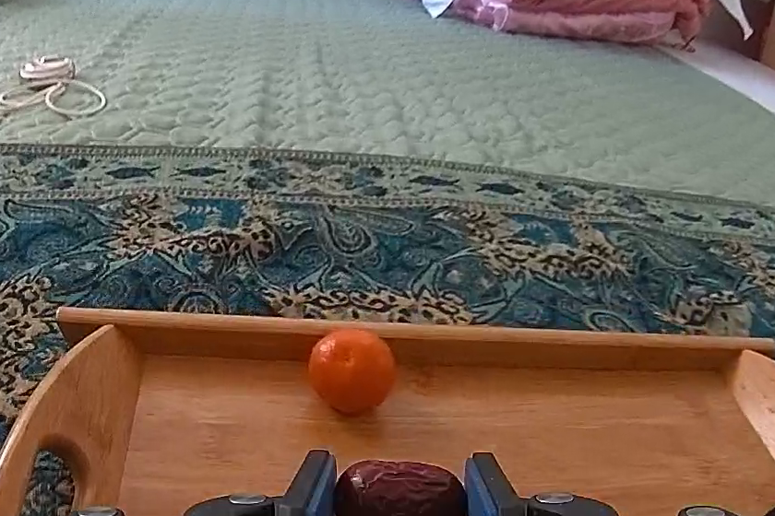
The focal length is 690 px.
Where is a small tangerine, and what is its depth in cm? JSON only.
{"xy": [351, 369], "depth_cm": 27.3}
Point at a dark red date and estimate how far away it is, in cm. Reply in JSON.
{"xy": [400, 502], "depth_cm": 12.9}
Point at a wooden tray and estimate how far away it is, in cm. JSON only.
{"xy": [594, 422], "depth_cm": 30.5}
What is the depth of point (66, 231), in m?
0.377
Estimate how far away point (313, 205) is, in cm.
45.4
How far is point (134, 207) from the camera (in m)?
0.416
